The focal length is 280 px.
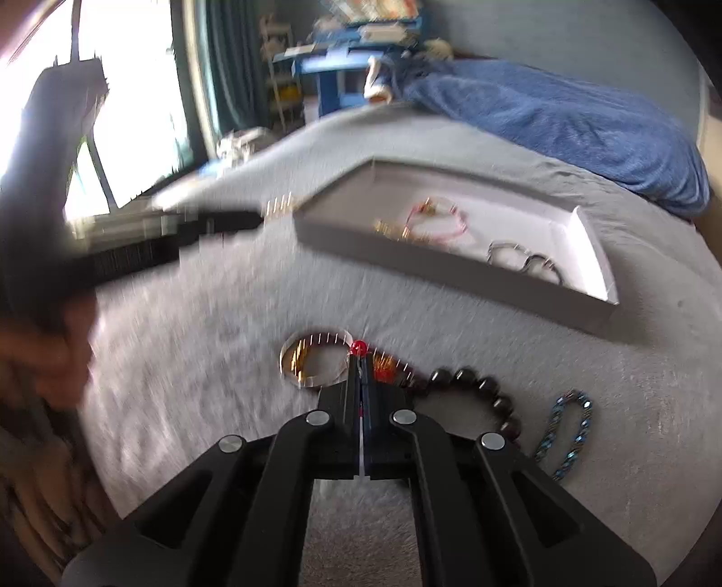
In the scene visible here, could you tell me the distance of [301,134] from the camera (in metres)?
0.57

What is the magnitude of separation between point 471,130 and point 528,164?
0.33 meters

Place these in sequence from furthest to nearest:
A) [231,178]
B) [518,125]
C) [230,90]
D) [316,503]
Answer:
[230,90] → [518,125] → [231,178] → [316,503]

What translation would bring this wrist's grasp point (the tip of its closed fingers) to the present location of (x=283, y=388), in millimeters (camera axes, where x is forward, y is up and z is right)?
(29, -19, -46)

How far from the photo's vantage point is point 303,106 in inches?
68.38

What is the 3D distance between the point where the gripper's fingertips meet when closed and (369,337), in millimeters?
56

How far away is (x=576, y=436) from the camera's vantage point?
0.380 ft

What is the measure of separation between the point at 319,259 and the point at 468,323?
0.455 ft

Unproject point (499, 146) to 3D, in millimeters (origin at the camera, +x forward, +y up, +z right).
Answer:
(566, 382, 360)

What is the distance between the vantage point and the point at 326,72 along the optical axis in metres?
1.43

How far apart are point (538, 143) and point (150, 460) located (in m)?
1.07

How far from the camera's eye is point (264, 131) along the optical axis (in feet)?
4.79

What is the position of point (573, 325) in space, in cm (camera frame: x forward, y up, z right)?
(17.2, -2.3, 17.3)

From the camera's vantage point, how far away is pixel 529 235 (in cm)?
26.3

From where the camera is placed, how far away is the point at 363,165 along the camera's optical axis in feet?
1.11

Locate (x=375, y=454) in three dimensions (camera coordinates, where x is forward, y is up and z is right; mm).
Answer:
(67, -43, 5)

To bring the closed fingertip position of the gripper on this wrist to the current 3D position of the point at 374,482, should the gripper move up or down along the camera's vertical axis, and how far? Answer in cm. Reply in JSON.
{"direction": "down", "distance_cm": 5.7}

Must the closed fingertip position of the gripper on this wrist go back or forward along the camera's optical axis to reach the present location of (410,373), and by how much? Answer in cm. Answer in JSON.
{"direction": "forward", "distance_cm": 3.2}

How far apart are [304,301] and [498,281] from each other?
0.15 metres

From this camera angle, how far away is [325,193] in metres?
0.28

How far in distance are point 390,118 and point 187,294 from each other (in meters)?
0.76

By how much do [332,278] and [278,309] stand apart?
5.2 cm

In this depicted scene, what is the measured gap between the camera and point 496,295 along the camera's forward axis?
194 millimetres

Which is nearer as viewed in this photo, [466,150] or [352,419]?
[352,419]

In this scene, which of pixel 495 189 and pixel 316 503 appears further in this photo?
pixel 495 189

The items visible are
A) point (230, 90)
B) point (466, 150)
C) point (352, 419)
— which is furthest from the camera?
point (230, 90)

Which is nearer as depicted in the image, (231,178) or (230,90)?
(231,178)
